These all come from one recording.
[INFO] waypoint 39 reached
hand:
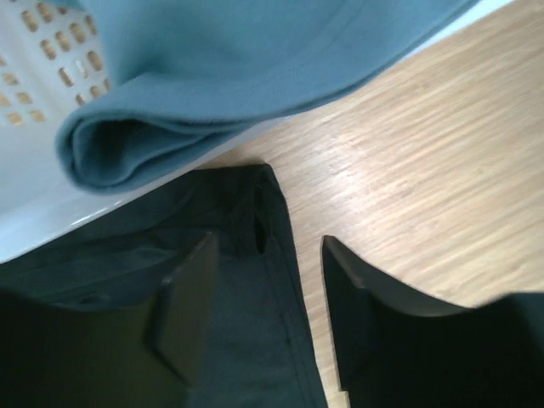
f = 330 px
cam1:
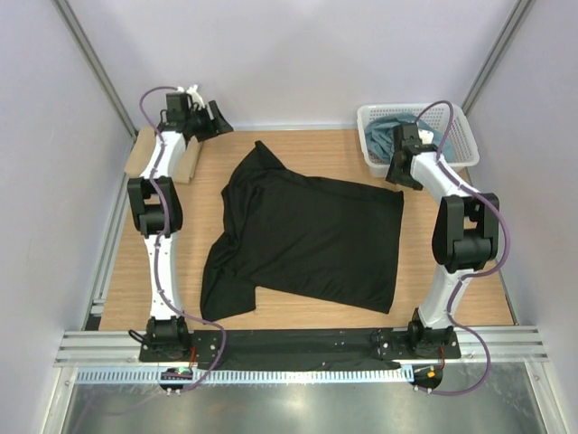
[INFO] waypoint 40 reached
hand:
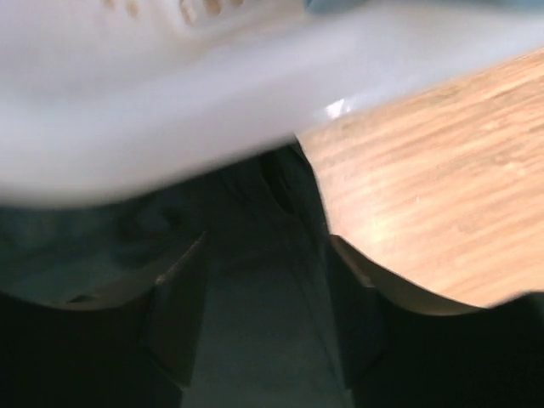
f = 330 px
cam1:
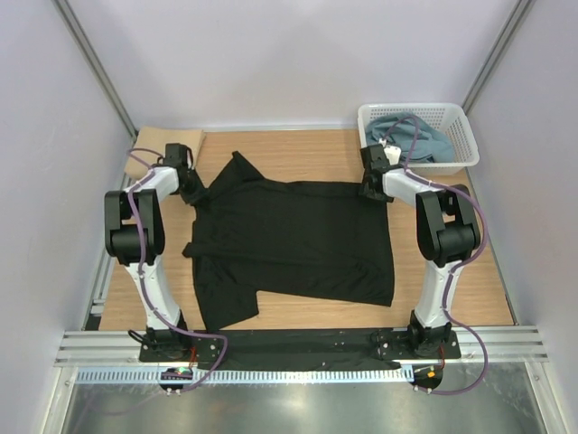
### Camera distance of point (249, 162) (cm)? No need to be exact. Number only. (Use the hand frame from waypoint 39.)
22

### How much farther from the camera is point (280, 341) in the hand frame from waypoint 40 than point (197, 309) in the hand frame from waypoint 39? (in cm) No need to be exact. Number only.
6

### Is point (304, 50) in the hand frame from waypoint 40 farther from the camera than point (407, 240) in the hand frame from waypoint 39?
No

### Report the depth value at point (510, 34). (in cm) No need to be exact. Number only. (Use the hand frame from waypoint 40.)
15

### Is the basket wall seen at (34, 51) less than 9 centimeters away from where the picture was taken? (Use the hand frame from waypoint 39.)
No

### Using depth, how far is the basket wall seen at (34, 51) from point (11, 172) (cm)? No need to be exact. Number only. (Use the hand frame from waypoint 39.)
7

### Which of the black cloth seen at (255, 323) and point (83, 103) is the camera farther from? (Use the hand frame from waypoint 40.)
black cloth seen at (255, 323)

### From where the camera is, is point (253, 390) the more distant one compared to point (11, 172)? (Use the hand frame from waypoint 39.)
Yes

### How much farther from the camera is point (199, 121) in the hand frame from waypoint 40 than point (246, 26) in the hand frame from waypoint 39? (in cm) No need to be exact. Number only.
6

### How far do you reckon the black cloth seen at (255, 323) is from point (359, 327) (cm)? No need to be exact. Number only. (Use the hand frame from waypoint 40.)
9

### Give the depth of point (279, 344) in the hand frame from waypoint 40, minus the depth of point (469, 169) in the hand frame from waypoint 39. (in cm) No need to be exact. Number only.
-7

